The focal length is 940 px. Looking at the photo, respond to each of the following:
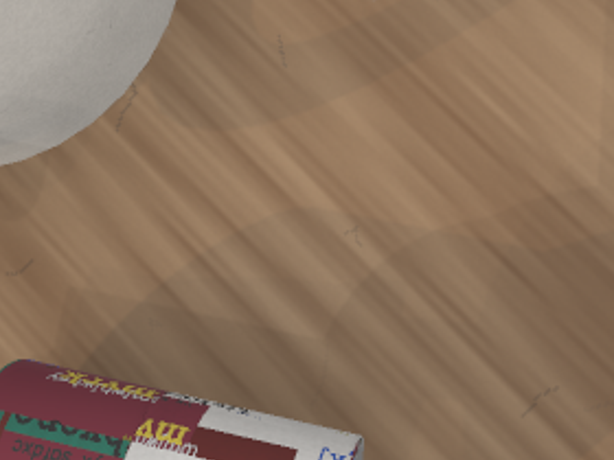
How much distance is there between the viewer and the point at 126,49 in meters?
0.167

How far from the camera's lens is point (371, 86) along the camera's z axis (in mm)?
171

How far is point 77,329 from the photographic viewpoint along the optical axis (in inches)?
7.05

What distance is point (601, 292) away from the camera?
0.162m

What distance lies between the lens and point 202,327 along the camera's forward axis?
17.5 cm

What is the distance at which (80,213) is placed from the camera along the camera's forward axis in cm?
18.0
